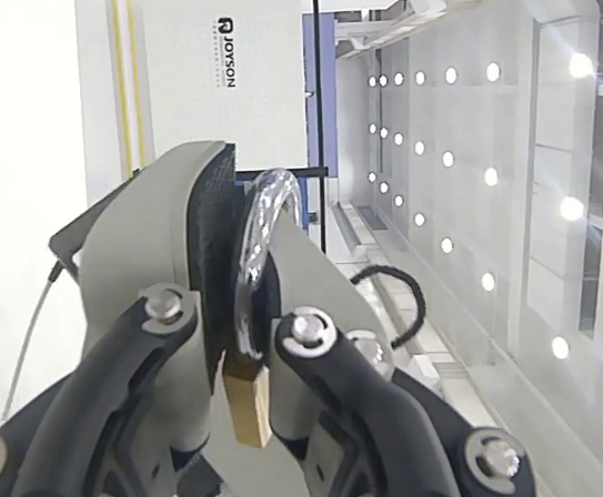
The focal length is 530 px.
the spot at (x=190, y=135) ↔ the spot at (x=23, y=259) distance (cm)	276.4
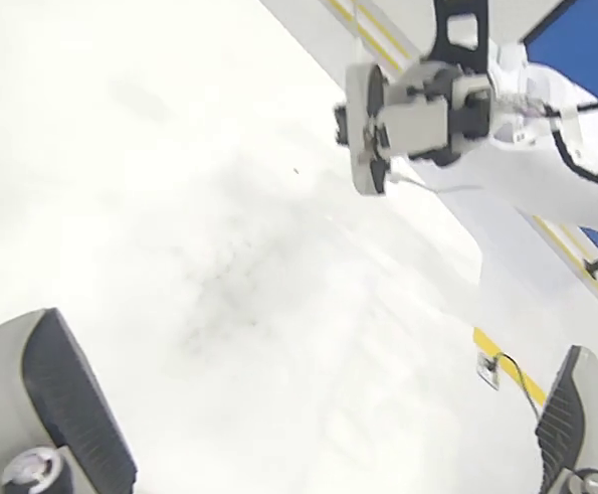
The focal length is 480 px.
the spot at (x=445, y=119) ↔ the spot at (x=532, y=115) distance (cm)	12.2
